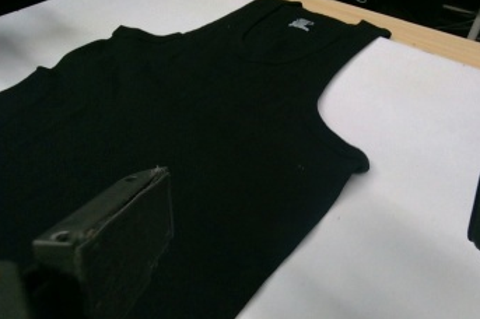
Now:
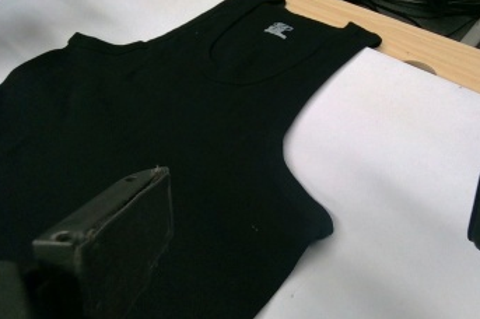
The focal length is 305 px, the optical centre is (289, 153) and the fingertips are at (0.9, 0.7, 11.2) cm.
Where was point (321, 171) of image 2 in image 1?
[353, 127]
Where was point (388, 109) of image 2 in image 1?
[404, 81]
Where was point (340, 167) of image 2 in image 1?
[369, 122]
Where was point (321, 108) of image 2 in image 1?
[346, 80]
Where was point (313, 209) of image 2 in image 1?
[350, 151]
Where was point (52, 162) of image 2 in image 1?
[110, 124]
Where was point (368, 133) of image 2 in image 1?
[390, 98]
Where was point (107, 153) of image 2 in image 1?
[160, 115]
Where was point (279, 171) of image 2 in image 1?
[316, 124]
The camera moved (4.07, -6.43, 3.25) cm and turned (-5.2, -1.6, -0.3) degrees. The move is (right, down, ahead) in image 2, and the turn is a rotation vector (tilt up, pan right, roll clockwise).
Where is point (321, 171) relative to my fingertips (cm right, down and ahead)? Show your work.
Match in image 1: (353, 127)
Lens distortion: small
Corrected for the turn = (353, 127) rotated by (5.2, 1.6, 0.3) degrees = (363, 99)
Shift in y = 99 - 171 = -72 px
Pixels from centre = 99 - 153 = -54 px
Depth = (focal length * move down - pixels from centre * move ahead) / shift = (305 * (-6.43) - (-54) * 3.25) / (-72) = (-1961.15 - (-175.5)) / (-72) = -1785.65 / (-72) = 24.8 cm
Right of the camera = (x - centre x) * depth / focal length = (321 - 289) * 24.8 / 305 = 2.6 cm
Down from the camera = (y - centre y) * depth / focal length = (171 - 153) * 24.8 / 305 = 1.5 cm
Offset = (right, down, depth) - fingertips = (2.6, 1.5, 24.8) - (0.9, 0.7, 11.2) = (1.7, 0.8, 13.6) cm
Between the fingers? no
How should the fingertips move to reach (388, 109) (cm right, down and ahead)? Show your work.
Match in image 1: (404, 81)
Lens distortion: small
Corrected for the turn = (404, 81) rotated by (5.2, 1.6, 0.3) degrees = (417, 51)
Shift in y = 51 - 109 = -58 px
Pixels from centre = 51 - 153 = -102 px
Depth = (focal length * move down - pixels from centre * move ahead) / shift = (305 * (-6.43) - (-102) * 3.25) / (-58) = (-1961.15 - (-331.5)) / (-58) = -1629.65 / (-58) = 28.1 cm
Right of the camera = (x - centre x) * depth / focal length = (388 - 289) * 28.1 / 305 = 9.1 cm
Down from the camera = (y - centre y) * depth / focal length = (109 - 153) * 28.1 / 305 = -4.1 cm
Offset = (right, down, depth) - fingertips = (9.1, -4.1, 28.1) - (0.9, 0.7, 11.2) = (8.2, -4.8, 16.9) cm
Between the fingers? no
